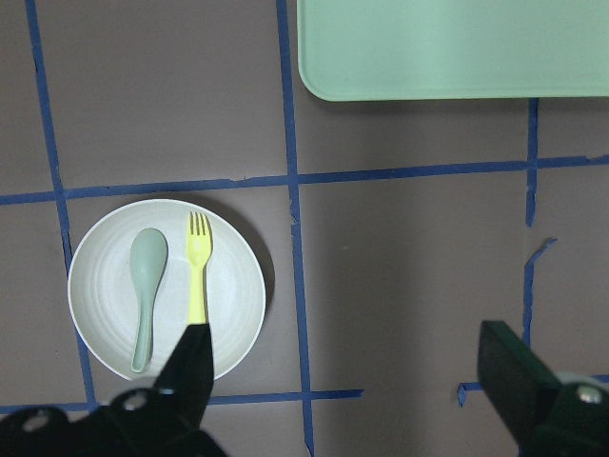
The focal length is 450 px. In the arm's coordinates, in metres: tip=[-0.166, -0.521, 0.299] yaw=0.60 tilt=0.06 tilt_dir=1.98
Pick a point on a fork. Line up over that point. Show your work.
Fork: pixel (197, 228)
Where the gripper would land: (327, 221)
Error right in the picture ≈ -0.131 m
Error up in the picture ≈ -0.004 m
Picture right, in the arm's axes = (cos(yaw), sin(yaw)) = (cos(0.60), sin(0.60)) = (0.825, 0.565)
Picture up, in the arm's axes = (-sin(yaw), cos(yaw)) = (-0.565, 0.825)
Move = error right × picture right + error up × picture up = -0.131 × (0.825, 0.565) + (-0.004) × (-0.565, 0.825) = (-0.106, -0.077) m
Target = tip + move = (-0.166, -0.521) + (-0.106, -0.077) = (-0.272, -0.598) m
Distance to move = √((-0.106)² + (-0.077)²) = 0.131 m
Lined up to begin with (within 0.02 m)? 0.131 ≥ 0.02, so no
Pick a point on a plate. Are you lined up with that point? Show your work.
Plate: pixel (102, 299)
Where the gripper would land: (327, 221)
Error right in the picture ≈ -0.236 m
Error up in the picture ≈ -0.078 m
Picture right, in the arm's axes = (cos(yaw), sin(yaw)) = (cos(0.60), sin(0.60)) = (0.825, 0.565)
Picture up, in the arm's axes = (-sin(yaw), cos(yaw)) = (-0.565, 0.825)
Move = error right × picture right + error up × picture up = -0.236 × (0.825, 0.565) + (-0.078) × (-0.565, 0.825) = (-0.151, -0.198) m
Target = tip + move = (-0.166, -0.521) + (-0.151, -0.198) = (-0.317, -0.719) m
Distance to move = √((-0.151)² + (-0.198)²) = 0.249 m
Lined up (within 0.02 m)? 0.249 ≥ 0.02, so no
